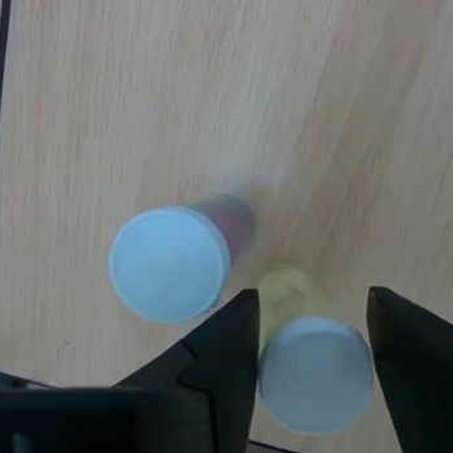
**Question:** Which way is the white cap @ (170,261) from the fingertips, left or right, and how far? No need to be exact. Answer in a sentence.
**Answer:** Centering the tool tip on the white cap @ (170,261) calls for a sideways translation of 3 centimetres to the left.

